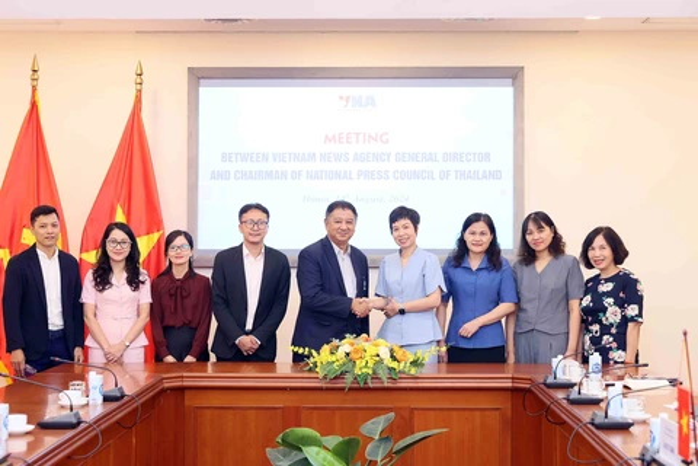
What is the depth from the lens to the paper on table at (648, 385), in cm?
342.2
